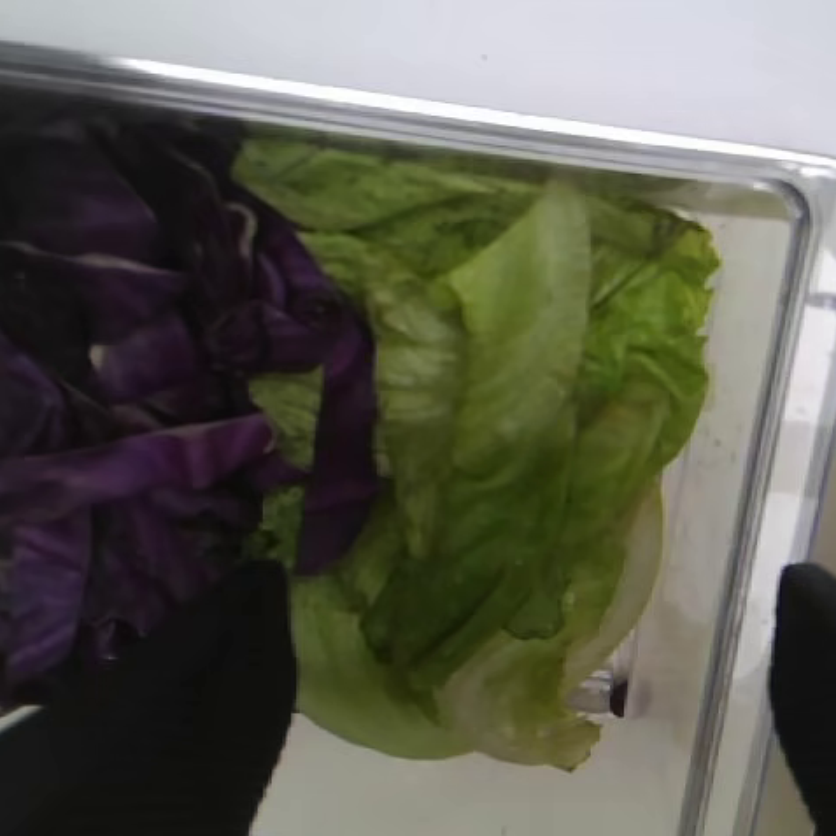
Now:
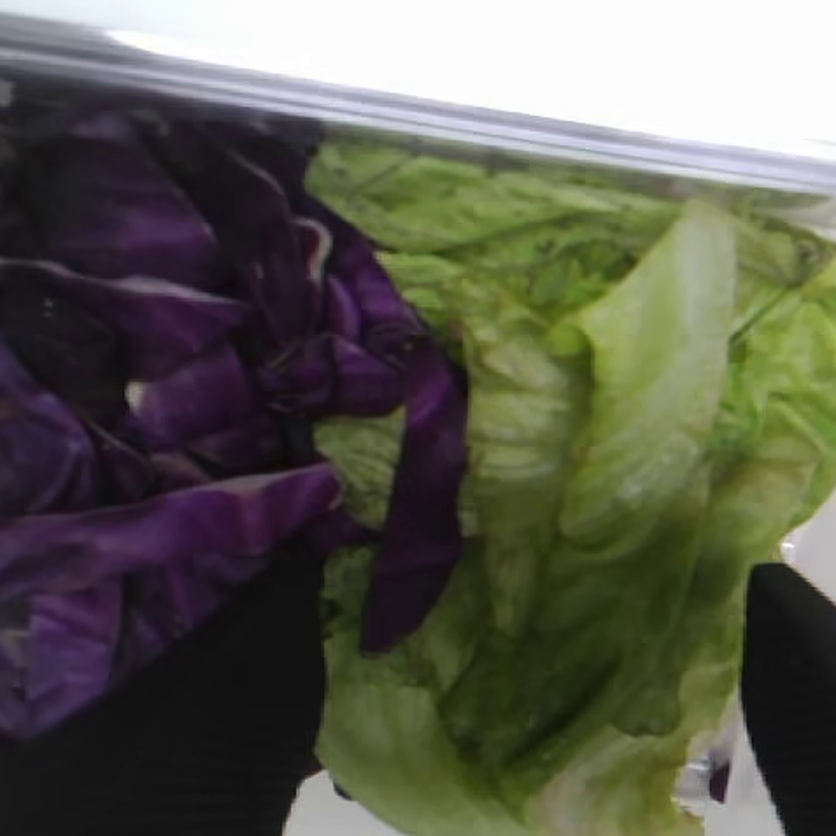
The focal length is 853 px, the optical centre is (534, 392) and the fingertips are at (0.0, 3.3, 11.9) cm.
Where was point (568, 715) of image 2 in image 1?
[464, 619]
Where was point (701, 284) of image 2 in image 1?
[561, 252]
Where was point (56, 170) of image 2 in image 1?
[24, 165]
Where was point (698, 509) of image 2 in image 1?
[566, 442]
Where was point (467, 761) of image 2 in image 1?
[382, 663]
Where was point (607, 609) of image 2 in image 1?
[496, 530]
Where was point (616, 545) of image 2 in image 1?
[500, 474]
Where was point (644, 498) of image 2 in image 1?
[520, 433]
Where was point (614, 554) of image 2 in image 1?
[498, 482]
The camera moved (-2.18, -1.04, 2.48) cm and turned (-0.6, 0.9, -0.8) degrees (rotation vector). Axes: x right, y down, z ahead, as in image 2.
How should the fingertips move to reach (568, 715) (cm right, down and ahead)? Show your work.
Same point in image 1: (464, 619)
Lens distortion: small
With the camera's turn undone = (464, 619) rotated by (0.6, -0.9, 0.8) degrees = (448, 609)
Parallax in x = 448 − 568 = -120 px
Pixels from centre = 448 − 534 = -86 px
Depth = (focal length × move right − pixels from centre × move ahead) / parallax = (853 × (-2.18) − (-86) × 2.48) / (-120) = (-1859.54 − (-213.28)) / (-120) = -1646.26 / (-120) = 13.7 cm
Right of the camera = (x − centre x) × depth / focal length = (568 − 534) × 13.7 / 853 = 0.5 cm
Down from the camera = (y − centre y) × depth / focal length = (715 − 392) × 13.7 / 853 = 5.2 cm
From the fingertips = (right, down, depth) − fingertips = (0.5, 5.2, 13.7) − (0.0, 3.3, 11.9) = (0.5, 1.9, 1.8) cm
Between the fingers? no
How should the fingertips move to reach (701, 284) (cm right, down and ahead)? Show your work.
Same point in image 1: (561, 252)
Lens distortion: small
With the camera's turn undone = (561, 252) rotated by (0.6, -0.9, 0.8) degrees = (550, 243)
Parallax in x = 550 − 701 = -151 px
Pixels from centre = 550 − 534 = 16 px
Depth = (focal length × move right − pixels from centre × move ahead) / parallax = (853 × (-2.18) − 16 × 2.48) / (-151) = (-1859.54 − 39.68) / (-151) = -1899.22 / (-151) = 12.6 cm
Right of the camera = (x − centre x) × depth / focal length = (701 − 534) × 12.6 / 853 = 2.5 cm
Down from the camera = (y − centre y) × depth / focal length = (284 − 392) × 12.6 / 853 = -1.6 cm
From the fingertips = (right, down, depth) − fingertips = (2.5, -1.6, 12.6) − (0.0, 3.3, 11.9) = (2.5, -4.9, 0.7) cm
Between the fingers? no
